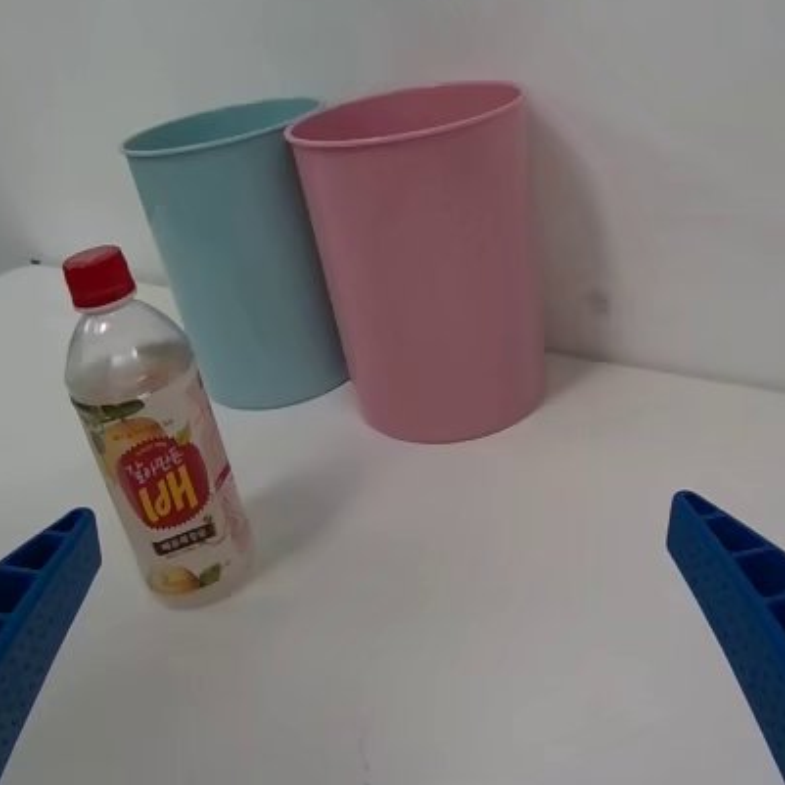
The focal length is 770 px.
If you counted objects on each side of the photo's vertical midline, which side's count, right or left, would include the bottle at pixel (141, 398)?
left
Was the camera aimed too far right to have the red cap at pixel (94, 275) centred?
yes
